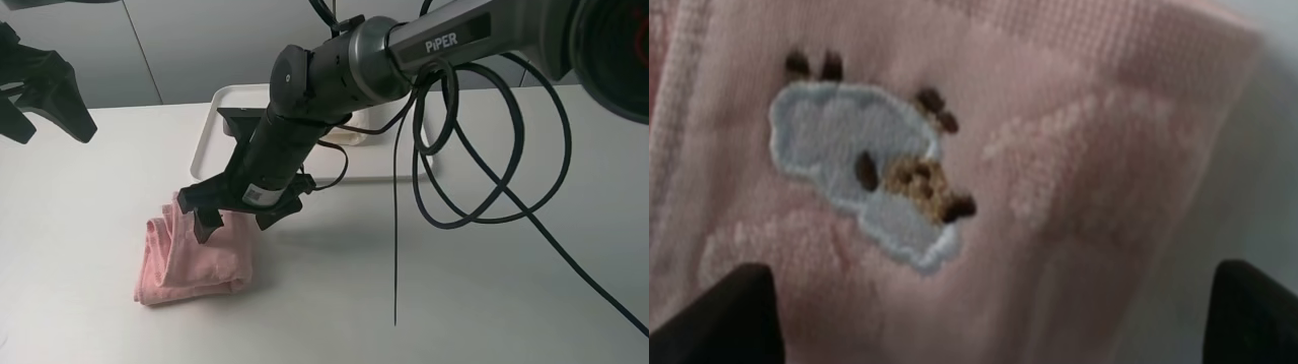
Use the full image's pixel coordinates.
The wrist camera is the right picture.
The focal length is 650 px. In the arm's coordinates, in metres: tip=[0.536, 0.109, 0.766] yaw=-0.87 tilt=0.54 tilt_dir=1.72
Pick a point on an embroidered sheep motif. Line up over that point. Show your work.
Embroidered sheep motif: at (874, 170)
Where the gripper would land: (991, 273)
Error right in the picture ≈ -0.021 m
Error up in the picture ≈ 0.018 m
Picture right, in the arm's axes = (cos(yaw), sin(yaw)) = (cos(-0.87), sin(-0.87)) = (0.645, -0.764)
Picture up, in the arm's axes = (-sin(yaw), cos(yaw)) = (0.764, 0.645)
Move = error right * picture right + error up * picture up = -0.021 * (0.645, -0.764) + 0.018 * (0.764, 0.645) = (0.000, 0.028) m
New position = tip + move = (0.536, 0.109) + (0.000, 0.028) = (0.536, 0.137) m
Length of the move = sqrt(0.000^2 + 0.028^2) = 0.028 m
Lined up to begin with (within 0.02 m)? 0.028 >= 0.02, so no
